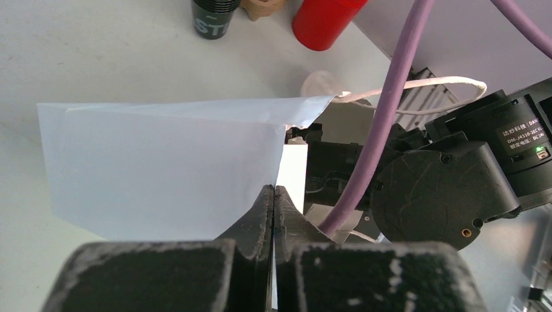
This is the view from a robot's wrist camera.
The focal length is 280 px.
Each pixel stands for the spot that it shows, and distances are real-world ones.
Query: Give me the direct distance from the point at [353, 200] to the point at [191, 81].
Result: About 46.5 cm apart.
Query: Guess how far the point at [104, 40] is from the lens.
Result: Its depth is about 47.7 cm.
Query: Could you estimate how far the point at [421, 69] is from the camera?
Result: About 73.8 cm.
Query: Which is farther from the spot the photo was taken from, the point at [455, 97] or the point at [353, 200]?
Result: The point at [455, 97], it's more distant.
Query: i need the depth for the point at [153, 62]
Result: About 49.5 cm from the camera.
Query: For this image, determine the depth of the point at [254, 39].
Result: 57.9 cm.
